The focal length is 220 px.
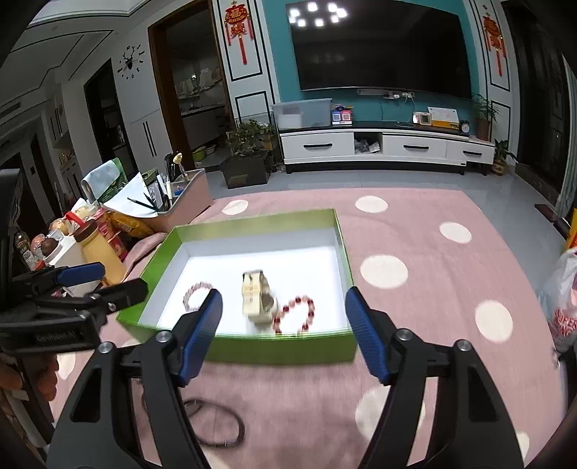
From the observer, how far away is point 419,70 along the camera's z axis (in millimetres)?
1258

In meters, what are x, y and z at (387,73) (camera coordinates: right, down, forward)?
(0.877, -1.379, 1.375)

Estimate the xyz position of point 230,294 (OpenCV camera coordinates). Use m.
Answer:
(-0.080, 0.087, 0.310)

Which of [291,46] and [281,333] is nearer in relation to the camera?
[281,333]

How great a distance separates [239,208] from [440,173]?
6.122 feet

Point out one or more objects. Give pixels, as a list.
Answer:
- red bead bracelet [296,315]

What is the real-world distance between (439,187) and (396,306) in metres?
1.588

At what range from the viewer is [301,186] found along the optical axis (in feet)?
5.449

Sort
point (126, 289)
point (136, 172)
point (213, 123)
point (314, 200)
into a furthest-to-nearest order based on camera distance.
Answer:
point (213, 123) → point (136, 172) → point (314, 200) → point (126, 289)

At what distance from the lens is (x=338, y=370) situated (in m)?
0.198

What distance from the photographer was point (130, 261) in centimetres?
40.2

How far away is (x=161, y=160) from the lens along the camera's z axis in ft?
7.999

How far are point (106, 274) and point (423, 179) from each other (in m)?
1.934

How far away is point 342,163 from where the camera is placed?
177.0cm

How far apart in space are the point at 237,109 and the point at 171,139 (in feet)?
3.215

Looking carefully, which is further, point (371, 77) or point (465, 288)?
point (371, 77)

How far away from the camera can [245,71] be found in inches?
65.00

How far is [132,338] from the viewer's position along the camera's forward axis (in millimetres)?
253
